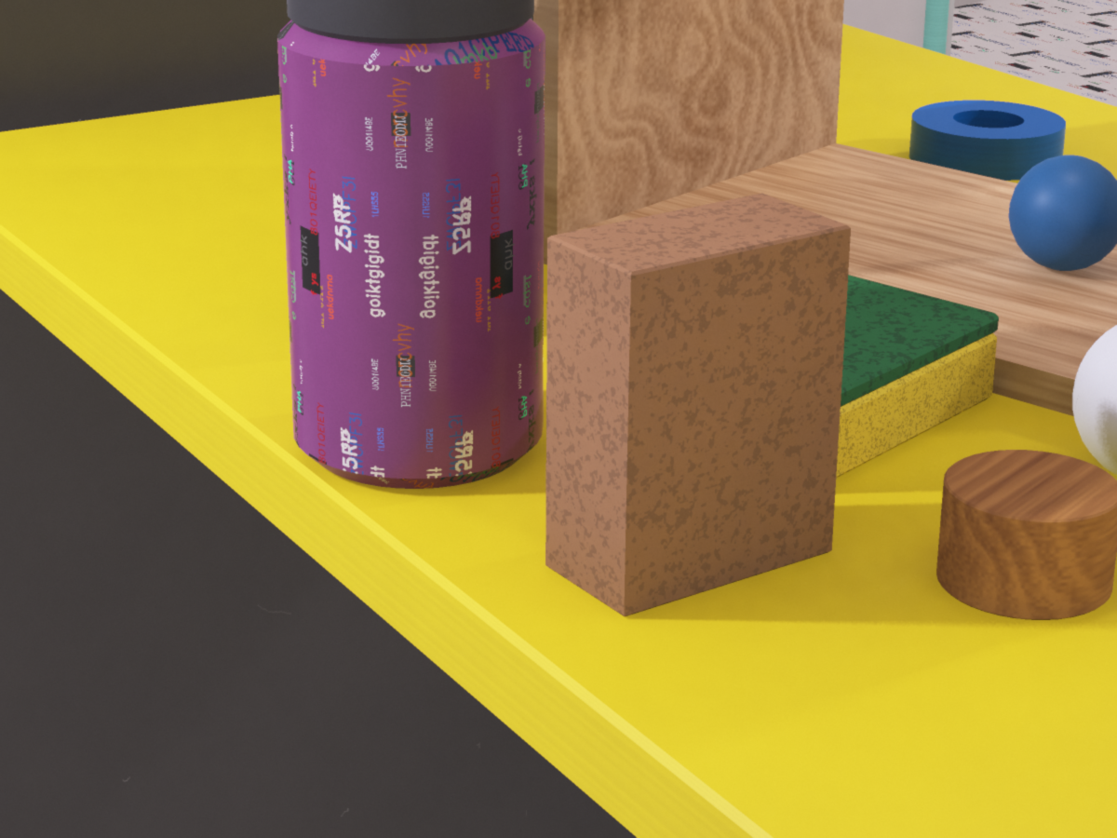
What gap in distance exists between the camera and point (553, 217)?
0.874 meters

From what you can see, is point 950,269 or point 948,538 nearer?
point 948,538

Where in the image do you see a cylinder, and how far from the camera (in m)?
(1028, 534), 0.596 m

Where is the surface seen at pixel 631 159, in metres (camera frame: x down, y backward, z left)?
(-0.104, -0.898, -0.029)

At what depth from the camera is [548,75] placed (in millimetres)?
855

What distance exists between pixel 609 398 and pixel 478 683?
0.297 ft

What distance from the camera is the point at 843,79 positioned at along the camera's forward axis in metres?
1.170

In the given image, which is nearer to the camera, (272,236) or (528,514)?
(528,514)

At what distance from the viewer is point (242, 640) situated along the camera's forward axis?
127.2 cm

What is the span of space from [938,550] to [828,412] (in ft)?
0.161

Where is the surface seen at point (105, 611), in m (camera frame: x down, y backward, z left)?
(0.104, -1.219, 0.246)

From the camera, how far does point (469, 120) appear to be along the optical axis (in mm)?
638

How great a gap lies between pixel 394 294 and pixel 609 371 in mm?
94

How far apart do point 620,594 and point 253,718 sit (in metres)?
0.728

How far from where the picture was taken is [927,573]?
63.2 centimetres

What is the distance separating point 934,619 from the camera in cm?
60.6

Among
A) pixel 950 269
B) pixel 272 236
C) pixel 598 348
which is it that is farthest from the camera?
pixel 272 236

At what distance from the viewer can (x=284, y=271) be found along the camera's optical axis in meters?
0.874
